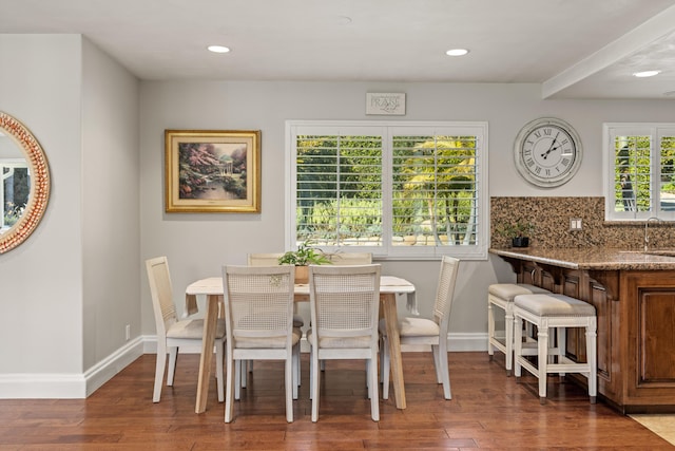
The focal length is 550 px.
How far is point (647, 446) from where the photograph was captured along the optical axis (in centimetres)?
295

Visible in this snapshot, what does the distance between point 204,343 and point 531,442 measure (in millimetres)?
2042

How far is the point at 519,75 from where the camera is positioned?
15.9ft

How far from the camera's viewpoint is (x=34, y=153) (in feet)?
12.2

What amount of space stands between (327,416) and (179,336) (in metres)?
1.12

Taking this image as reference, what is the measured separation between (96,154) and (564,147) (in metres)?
4.07

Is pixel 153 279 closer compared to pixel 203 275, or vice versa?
pixel 153 279

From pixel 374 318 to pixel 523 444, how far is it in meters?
1.07

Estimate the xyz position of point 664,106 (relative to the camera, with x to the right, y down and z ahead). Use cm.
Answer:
(309, -112, 515)

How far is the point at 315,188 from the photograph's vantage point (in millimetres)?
5055

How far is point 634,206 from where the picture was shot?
5.14 m

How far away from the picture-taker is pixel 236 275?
126 inches

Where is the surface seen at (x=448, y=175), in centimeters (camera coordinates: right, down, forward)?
(104, -46, 509)

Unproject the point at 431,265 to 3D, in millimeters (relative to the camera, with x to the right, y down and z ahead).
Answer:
(881, 374, 5098)

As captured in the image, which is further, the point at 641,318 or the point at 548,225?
the point at 548,225

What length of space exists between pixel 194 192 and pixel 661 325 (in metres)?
3.82

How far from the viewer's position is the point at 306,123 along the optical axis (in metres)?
5.04

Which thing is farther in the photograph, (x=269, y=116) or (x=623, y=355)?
(x=269, y=116)

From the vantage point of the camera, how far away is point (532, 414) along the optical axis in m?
3.46

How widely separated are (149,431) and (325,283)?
134 cm

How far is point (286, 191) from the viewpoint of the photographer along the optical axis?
5.05 meters
